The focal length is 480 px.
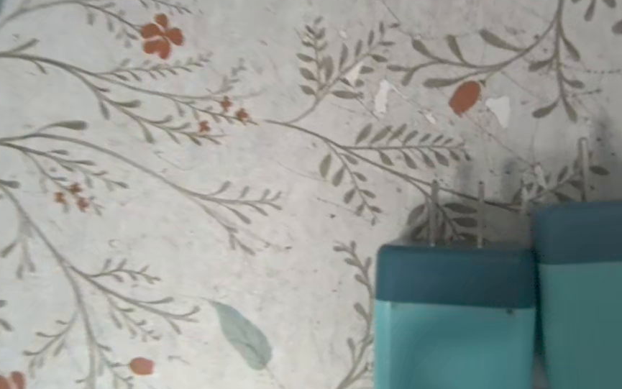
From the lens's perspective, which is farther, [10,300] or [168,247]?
[10,300]

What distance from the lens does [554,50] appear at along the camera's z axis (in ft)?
0.438

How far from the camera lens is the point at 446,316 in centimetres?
11.6

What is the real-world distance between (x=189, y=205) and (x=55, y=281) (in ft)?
0.174

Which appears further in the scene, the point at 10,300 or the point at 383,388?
the point at 10,300

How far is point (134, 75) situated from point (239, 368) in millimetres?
97

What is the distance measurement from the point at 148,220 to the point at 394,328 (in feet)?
0.314

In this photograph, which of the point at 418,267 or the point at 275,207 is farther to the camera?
the point at 275,207

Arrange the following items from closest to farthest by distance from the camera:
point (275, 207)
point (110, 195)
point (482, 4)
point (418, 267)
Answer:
point (418, 267)
point (482, 4)
point (275, 207)
point (110, 195)

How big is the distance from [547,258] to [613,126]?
49 mm

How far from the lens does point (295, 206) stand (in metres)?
0.162

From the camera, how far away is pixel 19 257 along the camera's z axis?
0.647ft

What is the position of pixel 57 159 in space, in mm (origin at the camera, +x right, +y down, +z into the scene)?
(-81, -11, 194)

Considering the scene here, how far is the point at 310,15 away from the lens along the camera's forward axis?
0.163m

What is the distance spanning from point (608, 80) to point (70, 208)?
0.590ft

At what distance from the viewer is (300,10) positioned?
6.46 inches

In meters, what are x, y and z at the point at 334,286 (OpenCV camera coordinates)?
(0.009, 0.027, 0.156)

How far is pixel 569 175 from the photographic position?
130mm

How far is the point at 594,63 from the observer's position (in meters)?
0.129

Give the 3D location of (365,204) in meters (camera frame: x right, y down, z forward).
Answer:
(0.018, 0.003, 0.153)

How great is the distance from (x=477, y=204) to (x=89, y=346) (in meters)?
0.135

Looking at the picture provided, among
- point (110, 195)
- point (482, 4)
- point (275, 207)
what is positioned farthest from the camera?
point (110, 195)

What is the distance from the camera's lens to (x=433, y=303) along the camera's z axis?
0.386 ft
